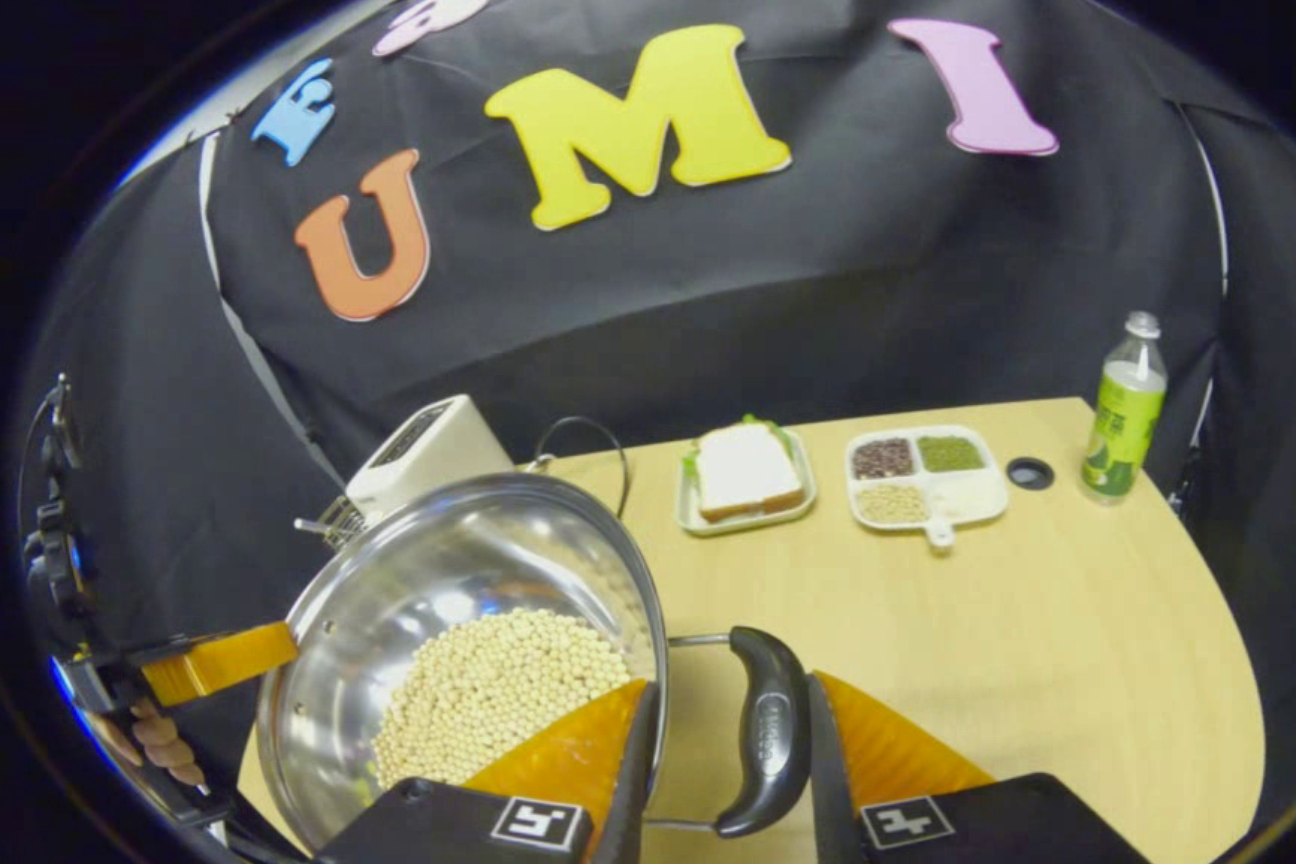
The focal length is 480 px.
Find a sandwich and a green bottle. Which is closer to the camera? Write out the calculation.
Sandwich: at (740, 464), depth ≈ 53.2 cm
Green bottle: at (1112, 441), depth ≈ 32.8 cm
Depths: 32.8 < 53.2
Closer to the camera: green bottle
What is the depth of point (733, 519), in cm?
49.6
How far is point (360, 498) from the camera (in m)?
0.47
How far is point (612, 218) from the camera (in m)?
0.53
